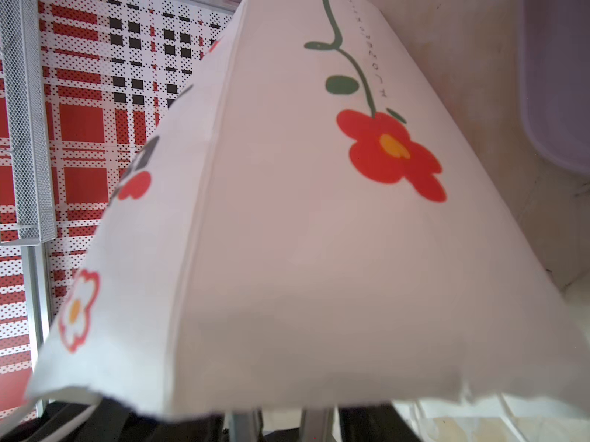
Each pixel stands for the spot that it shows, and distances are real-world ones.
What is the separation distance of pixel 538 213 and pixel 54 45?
72.5 cm

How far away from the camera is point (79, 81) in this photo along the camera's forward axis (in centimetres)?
45.9

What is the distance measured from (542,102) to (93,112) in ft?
2.122

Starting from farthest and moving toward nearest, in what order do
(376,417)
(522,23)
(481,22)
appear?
(481,22), (522,23), (376,417)

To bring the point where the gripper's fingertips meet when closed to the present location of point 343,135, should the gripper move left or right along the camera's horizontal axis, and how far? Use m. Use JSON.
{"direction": "right", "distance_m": 0.022}

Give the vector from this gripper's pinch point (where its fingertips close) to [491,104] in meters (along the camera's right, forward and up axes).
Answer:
(0.120, 0.054, 0.112)

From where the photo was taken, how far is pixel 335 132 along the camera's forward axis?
78mm

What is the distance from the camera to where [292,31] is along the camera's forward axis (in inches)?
4.29

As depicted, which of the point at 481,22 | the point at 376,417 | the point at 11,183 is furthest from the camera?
the point at 11,183

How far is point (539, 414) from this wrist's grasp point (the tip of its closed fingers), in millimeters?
151

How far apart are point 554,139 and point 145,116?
620 millimetres

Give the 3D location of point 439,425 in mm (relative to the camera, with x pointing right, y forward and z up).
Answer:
(106, 193, -141)

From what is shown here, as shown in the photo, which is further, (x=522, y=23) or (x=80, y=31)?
(x=80, y=31)

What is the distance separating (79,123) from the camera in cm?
46.1

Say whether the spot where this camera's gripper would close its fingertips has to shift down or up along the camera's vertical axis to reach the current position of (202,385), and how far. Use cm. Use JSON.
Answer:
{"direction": "up", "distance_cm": 2.2}

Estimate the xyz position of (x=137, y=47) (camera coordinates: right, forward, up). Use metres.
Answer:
(-0.337, 0.503, 0.348)

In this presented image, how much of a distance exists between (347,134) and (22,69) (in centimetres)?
61.5

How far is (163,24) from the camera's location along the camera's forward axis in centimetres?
52.2

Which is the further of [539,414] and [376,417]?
[539,414]

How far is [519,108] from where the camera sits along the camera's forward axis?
138mm

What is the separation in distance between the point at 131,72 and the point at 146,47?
64 millimetres

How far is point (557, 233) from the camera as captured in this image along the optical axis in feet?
0.426

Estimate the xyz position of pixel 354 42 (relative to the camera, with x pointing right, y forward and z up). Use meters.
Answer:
(0.028, 0.120, 0.080)

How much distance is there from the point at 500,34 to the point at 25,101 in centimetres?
64.1

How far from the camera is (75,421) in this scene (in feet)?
0.370

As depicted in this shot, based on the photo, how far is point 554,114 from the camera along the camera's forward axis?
0.407ft

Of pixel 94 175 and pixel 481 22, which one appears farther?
pixel 94 175
